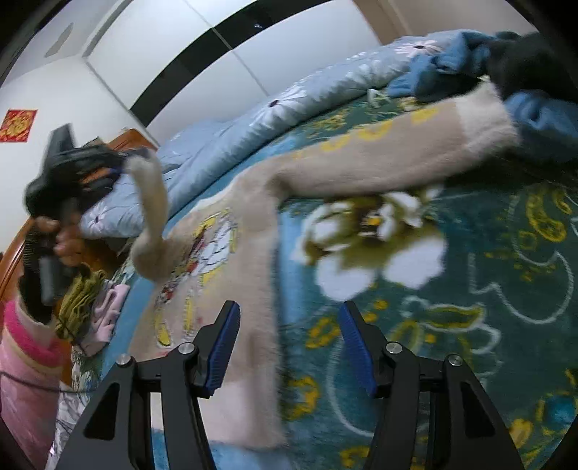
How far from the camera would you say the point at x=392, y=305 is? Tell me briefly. About 12.9 cm.
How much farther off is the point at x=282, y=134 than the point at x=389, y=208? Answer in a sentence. The point at x=282, y=134 sits 34.6 cm further back.
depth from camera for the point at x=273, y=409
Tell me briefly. Approximately 12.7 cm.
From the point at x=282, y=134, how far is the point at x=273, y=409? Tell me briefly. Around 57.6 cm.
